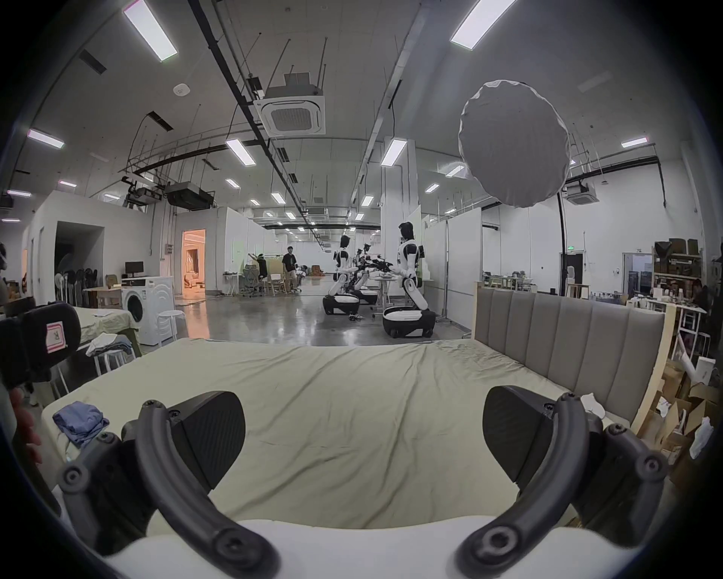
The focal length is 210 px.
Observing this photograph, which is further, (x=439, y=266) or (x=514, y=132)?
(x=439, y=266)

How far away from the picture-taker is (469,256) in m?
2.85

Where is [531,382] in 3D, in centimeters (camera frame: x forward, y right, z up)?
(64.5, 69.8, -38.1)

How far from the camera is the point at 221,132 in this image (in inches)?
170.63

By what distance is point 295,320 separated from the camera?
3896 mm

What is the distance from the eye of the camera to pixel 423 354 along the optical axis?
3.519ft

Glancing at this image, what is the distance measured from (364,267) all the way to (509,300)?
3373mm

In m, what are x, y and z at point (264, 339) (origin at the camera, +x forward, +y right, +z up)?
(2.736, -1.335, -0.685)

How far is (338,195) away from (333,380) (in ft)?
30.85

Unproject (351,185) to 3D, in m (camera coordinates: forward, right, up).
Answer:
(8.722, -0.426, 4.578)

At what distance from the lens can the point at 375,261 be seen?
2659 millimetres

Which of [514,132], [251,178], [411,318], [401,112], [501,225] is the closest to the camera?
[514,132]

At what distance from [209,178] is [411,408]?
10.28m

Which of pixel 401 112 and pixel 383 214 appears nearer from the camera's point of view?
pixel 401 112

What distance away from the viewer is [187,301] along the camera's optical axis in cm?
512.9

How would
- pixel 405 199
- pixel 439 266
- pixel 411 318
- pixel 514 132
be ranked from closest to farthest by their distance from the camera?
1. pixel 514 132
2. pixel 411 318
3. pixel 439 266
4. pixel 405 199

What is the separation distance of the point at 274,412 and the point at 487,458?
23.97 inches

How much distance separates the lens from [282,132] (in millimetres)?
2903

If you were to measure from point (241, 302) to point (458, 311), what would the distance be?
18.220 feet

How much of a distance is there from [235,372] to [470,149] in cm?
190.5

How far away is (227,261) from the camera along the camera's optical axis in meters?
6.59

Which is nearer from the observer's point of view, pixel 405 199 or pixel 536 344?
pixel 536 344

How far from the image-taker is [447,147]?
6.03m
